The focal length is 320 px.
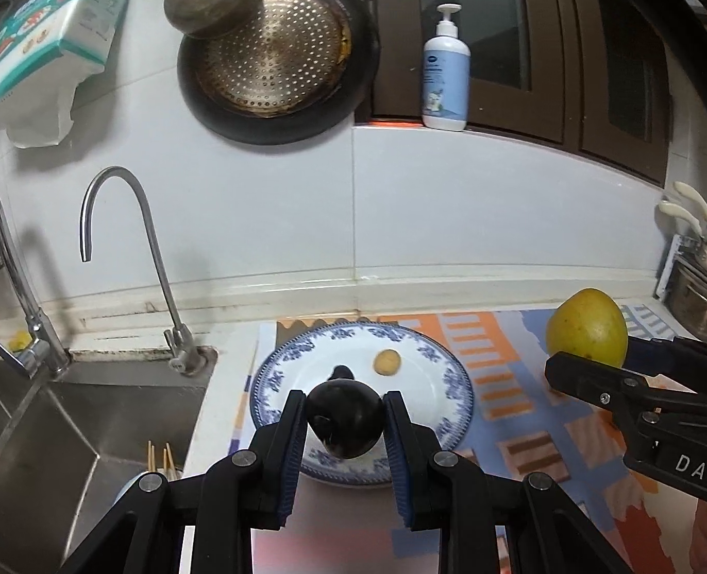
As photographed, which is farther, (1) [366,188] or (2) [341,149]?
(1) [366,188]

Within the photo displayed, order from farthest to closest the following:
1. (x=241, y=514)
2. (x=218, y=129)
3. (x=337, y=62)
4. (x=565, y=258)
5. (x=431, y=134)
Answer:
(x=565, y=258)
(x=431, y=134)
(x=218, y=129)
(x=337, y=62)
(x=241, y=514)

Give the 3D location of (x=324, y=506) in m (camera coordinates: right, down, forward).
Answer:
(-0.021, 0.163, 0.195)

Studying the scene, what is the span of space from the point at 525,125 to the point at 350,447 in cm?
52.1

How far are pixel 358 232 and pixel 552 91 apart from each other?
417 mm

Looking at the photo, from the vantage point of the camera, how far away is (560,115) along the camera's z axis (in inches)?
15.50

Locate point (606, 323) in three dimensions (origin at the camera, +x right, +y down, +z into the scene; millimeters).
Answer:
(117, 13, 111)

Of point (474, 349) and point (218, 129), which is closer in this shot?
point (218, 129)

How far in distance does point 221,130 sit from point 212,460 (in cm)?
33.9

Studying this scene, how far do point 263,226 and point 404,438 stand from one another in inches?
13.70

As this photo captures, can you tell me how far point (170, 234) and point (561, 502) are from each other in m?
0.448

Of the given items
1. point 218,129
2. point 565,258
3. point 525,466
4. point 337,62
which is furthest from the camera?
point 565,258

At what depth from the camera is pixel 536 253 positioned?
439 millimetres

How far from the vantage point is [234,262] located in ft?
1.311

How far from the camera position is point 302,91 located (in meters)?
0.275

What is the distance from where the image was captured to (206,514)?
4.7cm

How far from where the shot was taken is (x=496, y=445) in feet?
0.783

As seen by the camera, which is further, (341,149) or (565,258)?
(565,258)

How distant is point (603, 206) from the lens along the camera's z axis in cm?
40.6

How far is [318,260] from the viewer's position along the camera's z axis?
0.413 metres

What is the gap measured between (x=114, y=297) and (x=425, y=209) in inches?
18.70

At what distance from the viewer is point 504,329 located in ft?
1.294

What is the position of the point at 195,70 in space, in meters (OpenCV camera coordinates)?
(-0.163, -0.236, 0.247)
